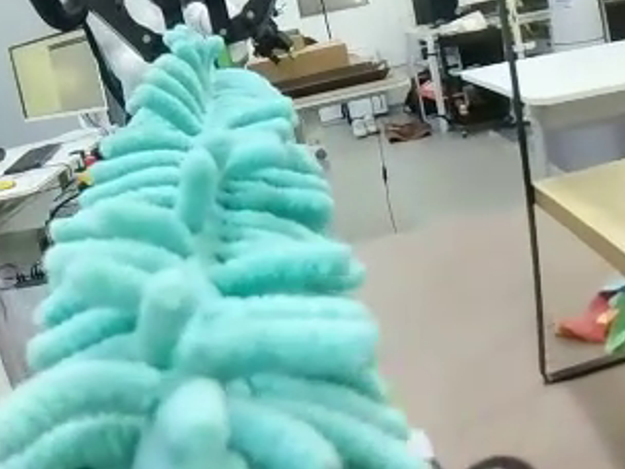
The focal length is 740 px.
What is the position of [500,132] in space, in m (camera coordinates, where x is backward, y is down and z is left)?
(-4.979, -0.677, -1.306)

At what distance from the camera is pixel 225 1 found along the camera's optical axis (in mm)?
418

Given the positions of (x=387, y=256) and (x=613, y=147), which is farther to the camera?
(x=613, y=147)

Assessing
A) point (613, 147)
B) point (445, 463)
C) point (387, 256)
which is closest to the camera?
point (445, 463)

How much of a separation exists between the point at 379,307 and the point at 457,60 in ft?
16.181

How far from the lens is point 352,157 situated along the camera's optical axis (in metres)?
4.859

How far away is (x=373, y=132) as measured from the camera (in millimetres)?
5476

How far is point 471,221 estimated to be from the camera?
920 millimetres

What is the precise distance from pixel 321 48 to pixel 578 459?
6.891ft

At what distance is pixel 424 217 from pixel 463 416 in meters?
3.129

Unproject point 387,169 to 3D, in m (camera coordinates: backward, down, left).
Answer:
(-4.407, -0.380, -0.452)

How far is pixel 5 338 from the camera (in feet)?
7.523

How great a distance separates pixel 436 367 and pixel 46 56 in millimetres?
2688

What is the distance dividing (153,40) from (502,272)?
482mm

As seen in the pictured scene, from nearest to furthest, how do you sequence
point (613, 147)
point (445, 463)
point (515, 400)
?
point (445, 463) < point (515, 400) < point (613, 147)

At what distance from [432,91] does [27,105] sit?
10.952ft

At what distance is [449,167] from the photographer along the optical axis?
4.368 meters

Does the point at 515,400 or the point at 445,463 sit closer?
the point at 445,463

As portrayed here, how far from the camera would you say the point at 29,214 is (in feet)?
7.484

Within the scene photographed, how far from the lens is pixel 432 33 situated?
5440 mm

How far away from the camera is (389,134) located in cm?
556.2

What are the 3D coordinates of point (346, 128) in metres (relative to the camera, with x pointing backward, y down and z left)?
(-5.782, -0.822, -0.275)
